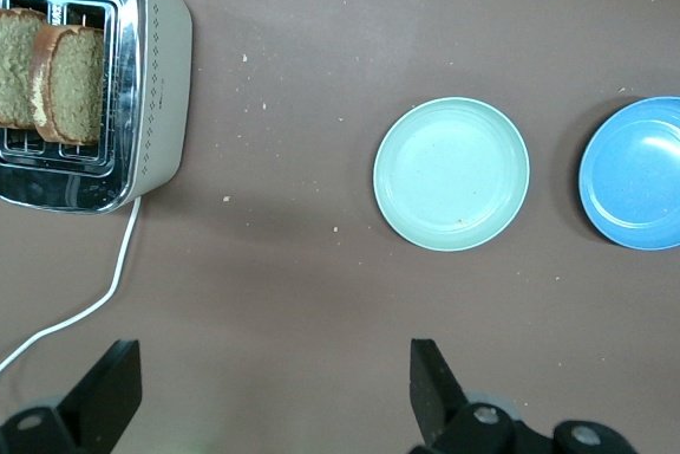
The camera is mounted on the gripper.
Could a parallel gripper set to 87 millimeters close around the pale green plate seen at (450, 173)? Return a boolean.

false

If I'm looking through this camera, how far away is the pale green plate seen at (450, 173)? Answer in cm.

It's about 59.1 centimeters away.

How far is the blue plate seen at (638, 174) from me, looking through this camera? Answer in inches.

That's 23.0 inches.

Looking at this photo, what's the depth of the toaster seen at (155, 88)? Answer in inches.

About 17.7 inches.

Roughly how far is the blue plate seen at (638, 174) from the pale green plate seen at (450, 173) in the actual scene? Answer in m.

Somewhere around 0.241 meters.

